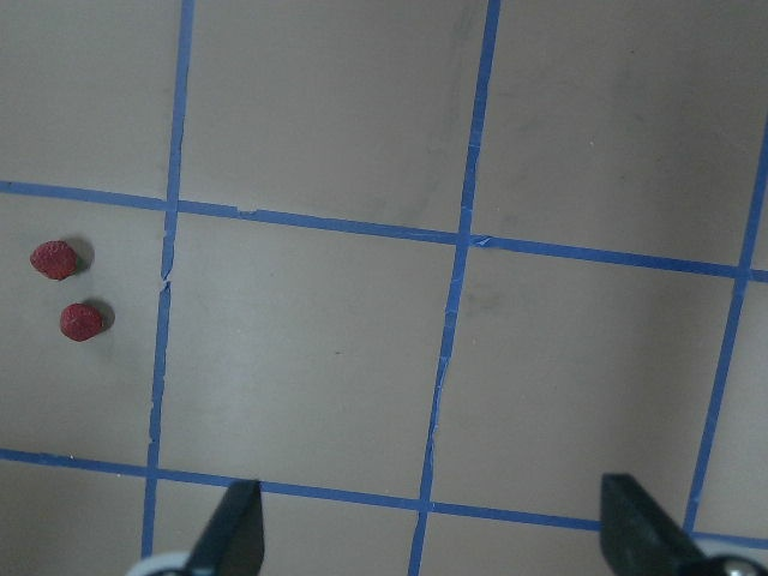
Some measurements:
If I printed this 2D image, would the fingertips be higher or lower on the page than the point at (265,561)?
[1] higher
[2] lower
[1] higher

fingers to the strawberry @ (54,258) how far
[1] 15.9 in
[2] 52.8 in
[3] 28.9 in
[1] 15.9 in

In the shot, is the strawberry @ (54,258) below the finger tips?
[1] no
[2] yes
[1] no

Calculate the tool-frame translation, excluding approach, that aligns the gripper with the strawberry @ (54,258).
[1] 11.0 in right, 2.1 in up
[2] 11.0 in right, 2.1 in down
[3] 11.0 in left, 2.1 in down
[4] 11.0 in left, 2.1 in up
[4] 11.0 in left, 2.1 in up

